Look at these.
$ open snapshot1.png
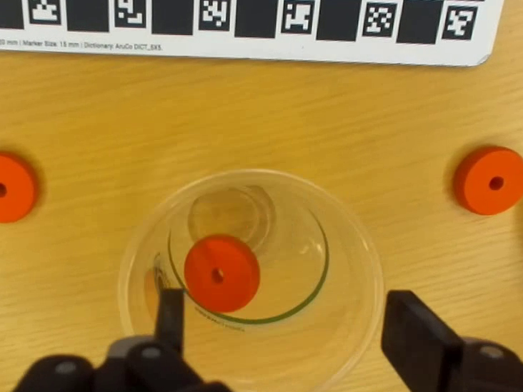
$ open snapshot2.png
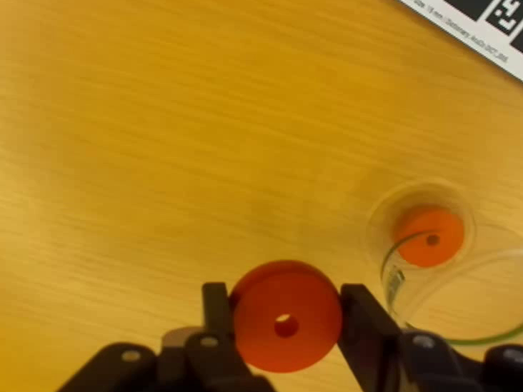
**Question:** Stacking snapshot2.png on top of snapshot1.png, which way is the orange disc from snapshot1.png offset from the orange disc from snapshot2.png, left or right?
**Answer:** left

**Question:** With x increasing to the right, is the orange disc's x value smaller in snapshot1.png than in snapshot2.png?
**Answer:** yes

